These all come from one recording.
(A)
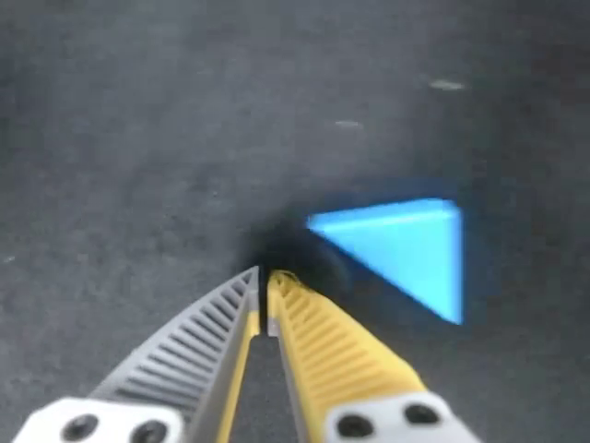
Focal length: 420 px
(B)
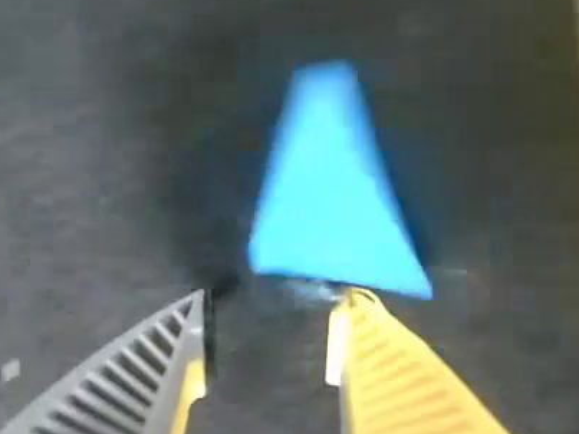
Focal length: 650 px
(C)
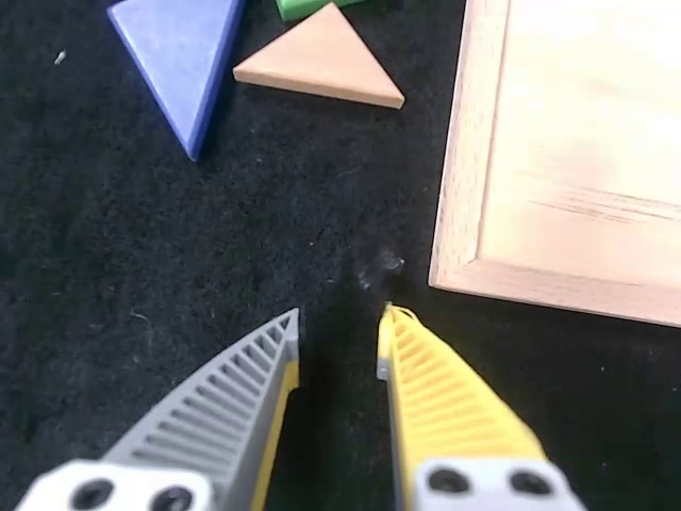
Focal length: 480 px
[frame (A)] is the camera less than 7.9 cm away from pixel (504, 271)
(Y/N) N
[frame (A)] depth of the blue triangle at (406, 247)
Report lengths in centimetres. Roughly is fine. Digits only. 12
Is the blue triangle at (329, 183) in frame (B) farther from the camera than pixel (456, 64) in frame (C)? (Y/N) N
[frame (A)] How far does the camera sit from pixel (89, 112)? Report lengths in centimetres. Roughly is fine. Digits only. 11
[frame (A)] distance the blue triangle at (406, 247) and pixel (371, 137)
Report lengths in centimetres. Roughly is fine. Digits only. 3
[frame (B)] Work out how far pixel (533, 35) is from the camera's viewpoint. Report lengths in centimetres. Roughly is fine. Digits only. 11
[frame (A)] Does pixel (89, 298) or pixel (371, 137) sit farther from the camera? pixel (89, 298)
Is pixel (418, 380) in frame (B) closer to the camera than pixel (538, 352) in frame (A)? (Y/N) Y
